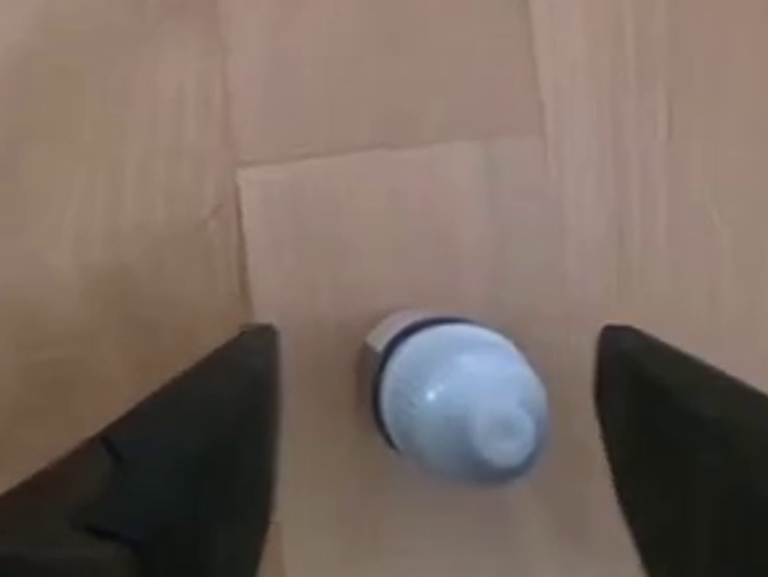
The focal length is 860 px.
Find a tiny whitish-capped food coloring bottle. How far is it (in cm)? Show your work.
Location: (454, 398)
Opposite edges: (456, 318), (456, 480)
Span in pixels = 480 - 318 = 162 px
Actual span ≈ 1.8 cm
Distance from the camera = focal length · actual span / span in pixels = 860 · 1.8 / 162 = 9.6 cm
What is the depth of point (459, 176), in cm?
13.3
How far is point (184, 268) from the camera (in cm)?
12.9
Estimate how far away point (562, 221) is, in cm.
13.4
